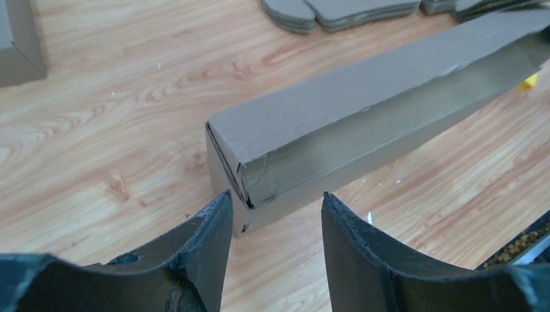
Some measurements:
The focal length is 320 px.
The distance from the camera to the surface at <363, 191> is 38.5 cm.
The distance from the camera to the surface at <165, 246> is 8.3 cm.
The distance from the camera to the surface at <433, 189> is 40.1 cm.
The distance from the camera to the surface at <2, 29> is 31.4 cm.
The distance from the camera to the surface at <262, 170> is 17.6 cm.
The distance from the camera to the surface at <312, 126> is 17.4 cm.
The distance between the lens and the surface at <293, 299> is 33.4 cm.
